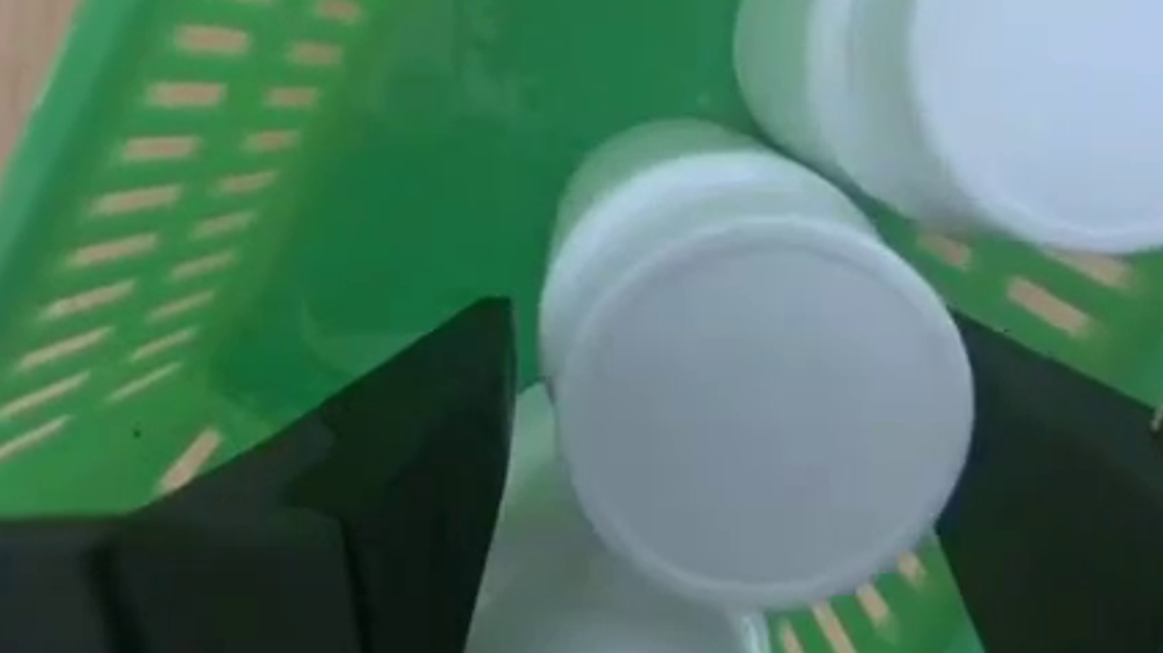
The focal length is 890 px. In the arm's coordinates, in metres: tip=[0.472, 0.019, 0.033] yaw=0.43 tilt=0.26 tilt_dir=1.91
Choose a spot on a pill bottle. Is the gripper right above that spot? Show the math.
Pill bottle: at (761, 363)
Going straight down, the gripper lands at: (693, 360)
Gap right in the picture ≈ 0.002 m
Gap up in the picture ≈ 0.009 m
Picture right, in the arm's axes = (cos(yaw), sin(yaw)) = (cos(0.43), sin(0.43)) = (0.909, 0.417)
Picture up, in the arm's axes = (-sin(yaw), cos(yaw)) = (-0.417, 0.909)
Move = gap right × picture right + gap up × picture up = 0.002 × (0.909, 0.417) + 0.009 × (-0.417, 0.909) = (-0.002, 0.009) m
Target = tip + move = (0.472, 0.019) + (-0.002, 0.009) = (0.470, 0.028) m
Distance to move = √((-0.002)² + 0.009²) = 0.009 m
Lined up (within 0.02 m)? 0.009 < 0.02, so yes
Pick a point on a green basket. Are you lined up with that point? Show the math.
Green basket: at (281, 75)
Going straight down, the gripper lands at: (693, 360)
Gap right in the picture ≈ -0.058 m
Gap up in the picture ≈ 0.035 m
Picture right, in the arm's axes = (cos(yaw), sin(yaw)) = (cos(0.43), sin(0.43)) = (0.909, 0.417)
Picture up, in the arm's axes = (-sin(yaw), cos(yaw)) = (-0.417, 0.909)
Move = gap right × picture right + gap up × picture up = -0.058 × (0.909, 0.417) + 0.035 × (-0.417, 0.909) = (-0.067, 0.008) m
Target = tip + move = (0.472, 0.019) + (-0.067, 0.008) = (0.405, 0.027) m
Distance to move = √((-0.067)² + 0.008²) = 0.067 m
Lined up (within 0.02 m)? 0.067 ≥ 0.02, so no
